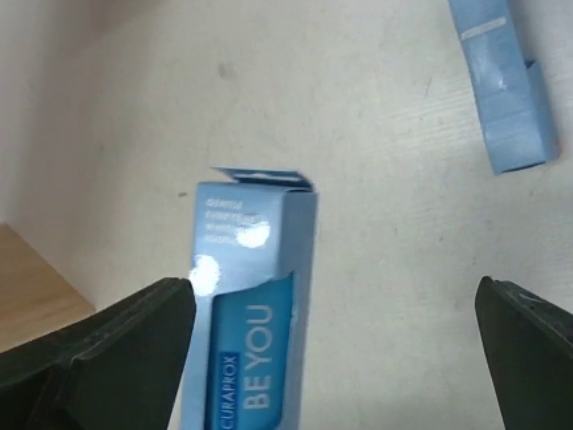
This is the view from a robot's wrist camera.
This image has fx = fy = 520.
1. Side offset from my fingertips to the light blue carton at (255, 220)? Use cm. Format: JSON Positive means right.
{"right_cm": -2.7}
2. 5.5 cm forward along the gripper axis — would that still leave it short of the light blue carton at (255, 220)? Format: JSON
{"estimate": false}
